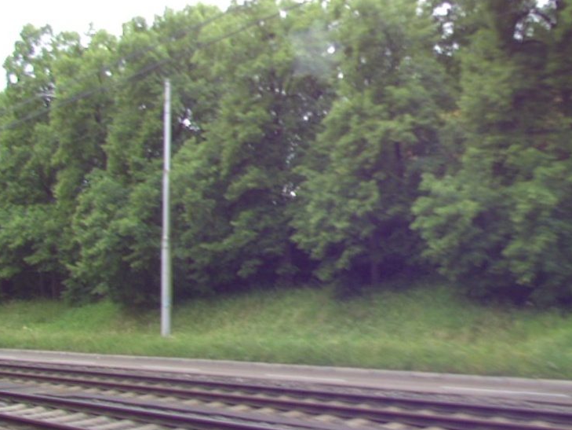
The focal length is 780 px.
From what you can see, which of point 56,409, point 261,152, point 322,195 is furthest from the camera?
point 261,152

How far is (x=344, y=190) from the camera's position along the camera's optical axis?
27.9m

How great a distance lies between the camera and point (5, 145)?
50.7 m

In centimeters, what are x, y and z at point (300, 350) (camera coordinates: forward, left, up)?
(2550, -47, -433)

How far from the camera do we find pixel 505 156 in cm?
2411

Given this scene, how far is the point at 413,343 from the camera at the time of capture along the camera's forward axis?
77.5ft

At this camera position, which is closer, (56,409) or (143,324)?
(56,409)

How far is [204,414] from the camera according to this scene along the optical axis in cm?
1159

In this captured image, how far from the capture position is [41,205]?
161 ft

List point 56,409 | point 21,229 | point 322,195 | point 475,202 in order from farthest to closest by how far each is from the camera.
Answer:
1. point 21,229
2. point 322,195
3. point 475,202
4. point 56,409

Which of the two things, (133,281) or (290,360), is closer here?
(290,360)

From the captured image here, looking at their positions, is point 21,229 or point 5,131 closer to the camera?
point 21,229

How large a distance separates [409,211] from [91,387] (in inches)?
570

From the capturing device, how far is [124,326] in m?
38.8

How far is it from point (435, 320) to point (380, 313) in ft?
7.97

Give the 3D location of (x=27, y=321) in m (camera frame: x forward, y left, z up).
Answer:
(45.45, 14.37, -5.85)

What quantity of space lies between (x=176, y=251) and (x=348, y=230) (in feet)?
33.2

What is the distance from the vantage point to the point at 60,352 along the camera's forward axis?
121 feet

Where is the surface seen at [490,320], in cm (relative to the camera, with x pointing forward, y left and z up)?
(2320, -623, -310)

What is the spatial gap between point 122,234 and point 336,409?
24029 mm

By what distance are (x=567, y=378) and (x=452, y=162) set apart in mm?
10690

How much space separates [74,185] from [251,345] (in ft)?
68.2

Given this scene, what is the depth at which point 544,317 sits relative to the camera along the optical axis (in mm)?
22834
